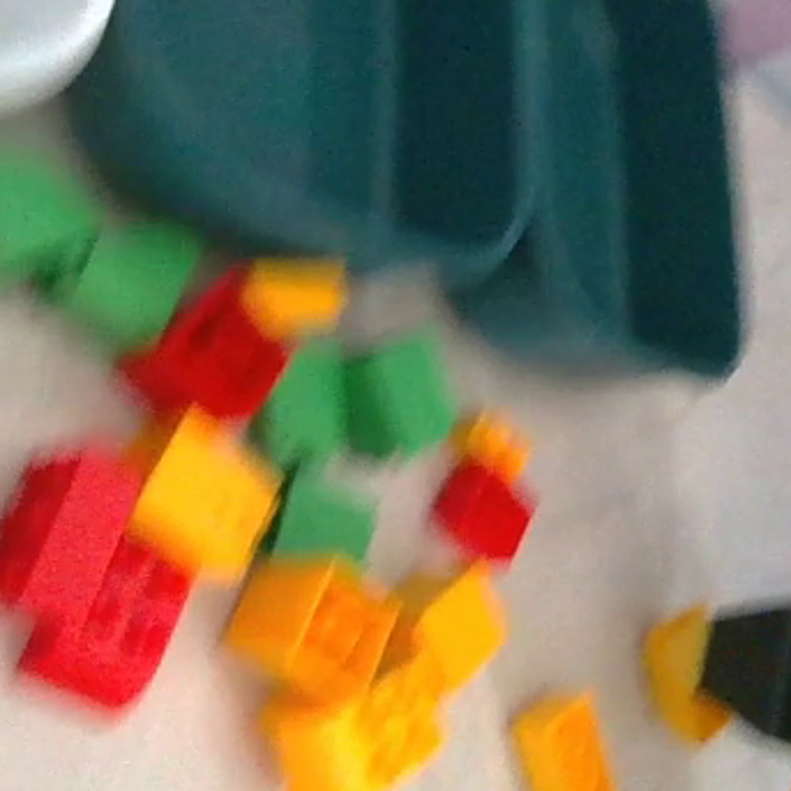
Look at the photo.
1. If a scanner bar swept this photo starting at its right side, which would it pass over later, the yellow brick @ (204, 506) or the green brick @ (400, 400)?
the yellow brick
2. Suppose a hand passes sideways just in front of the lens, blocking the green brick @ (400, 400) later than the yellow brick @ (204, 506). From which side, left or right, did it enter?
left
